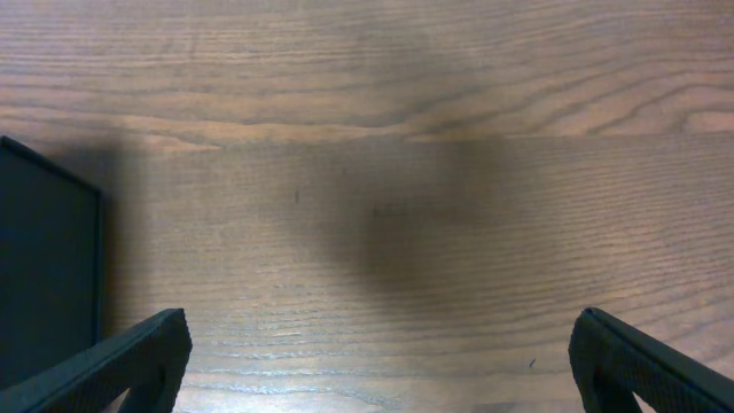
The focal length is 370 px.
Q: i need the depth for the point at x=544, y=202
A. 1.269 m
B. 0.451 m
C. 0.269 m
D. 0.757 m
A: C
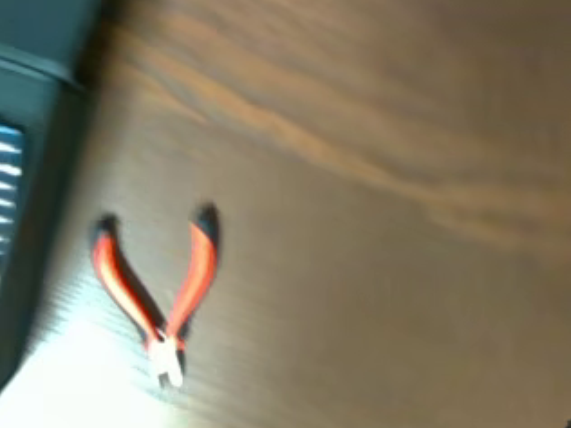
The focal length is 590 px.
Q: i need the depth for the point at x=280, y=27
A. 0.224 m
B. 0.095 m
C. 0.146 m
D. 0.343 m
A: D
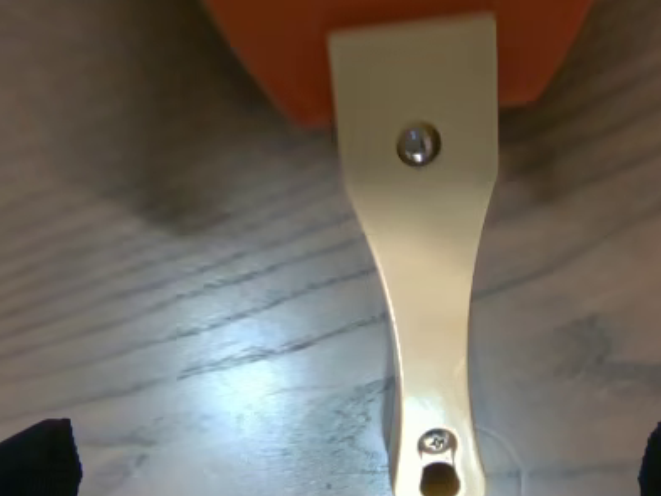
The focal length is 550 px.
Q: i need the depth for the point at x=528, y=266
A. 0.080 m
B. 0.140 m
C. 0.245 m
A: B
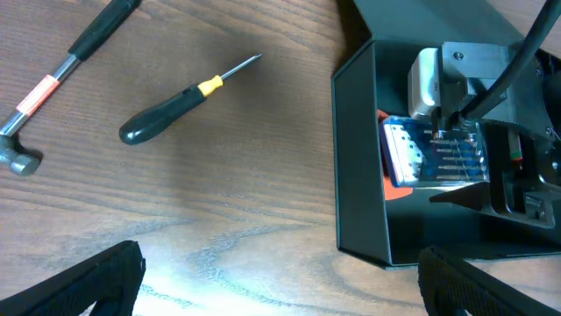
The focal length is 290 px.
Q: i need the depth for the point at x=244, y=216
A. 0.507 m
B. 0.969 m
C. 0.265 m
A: C
